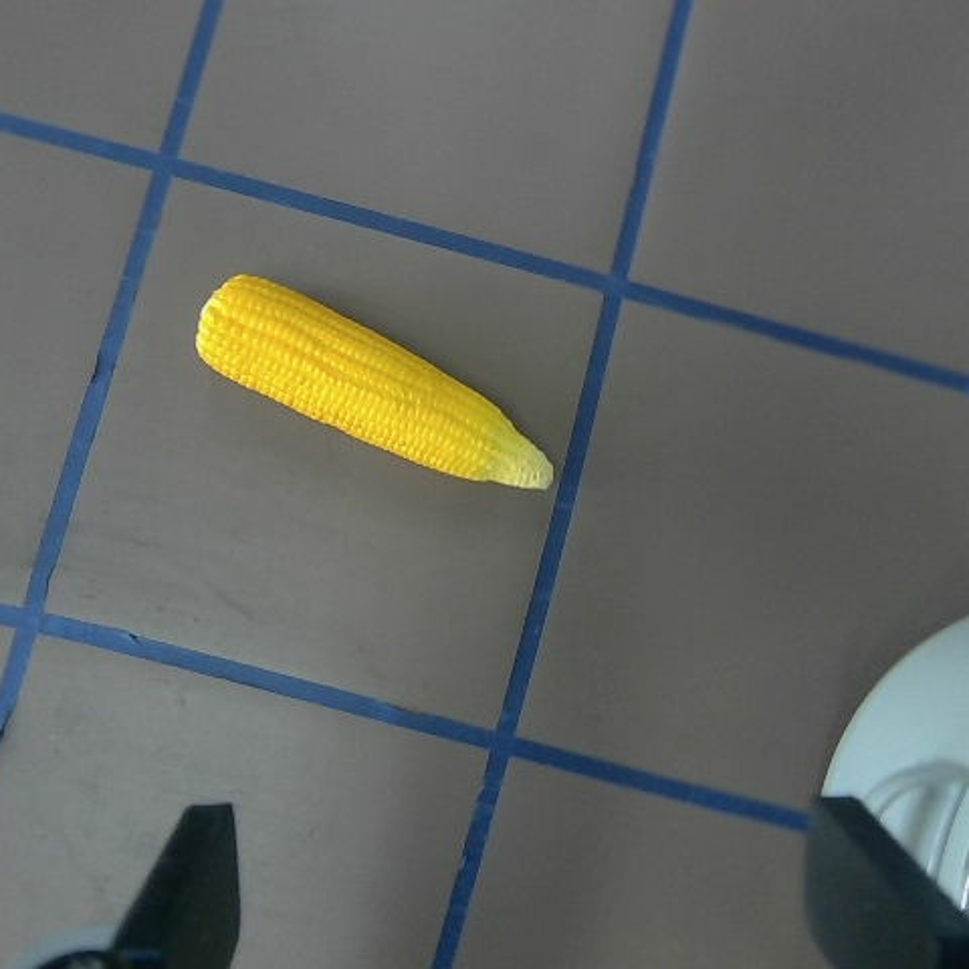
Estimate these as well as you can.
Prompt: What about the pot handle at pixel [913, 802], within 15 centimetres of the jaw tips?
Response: no

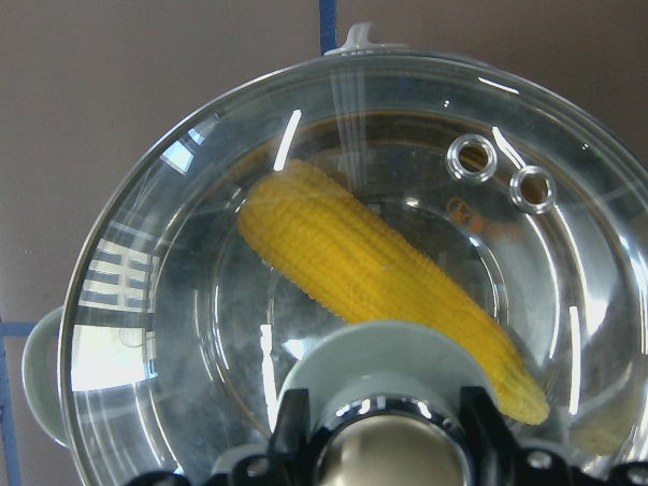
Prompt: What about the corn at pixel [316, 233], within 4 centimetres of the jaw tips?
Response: no

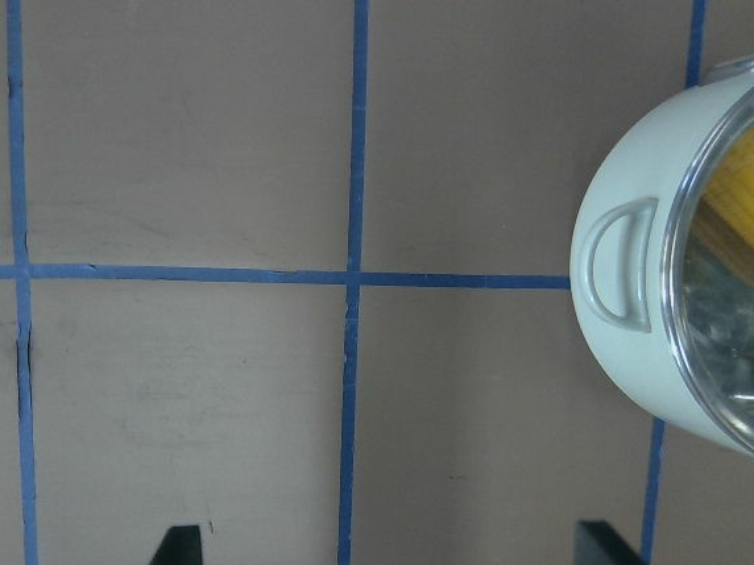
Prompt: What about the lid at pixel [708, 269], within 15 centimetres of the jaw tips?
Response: no

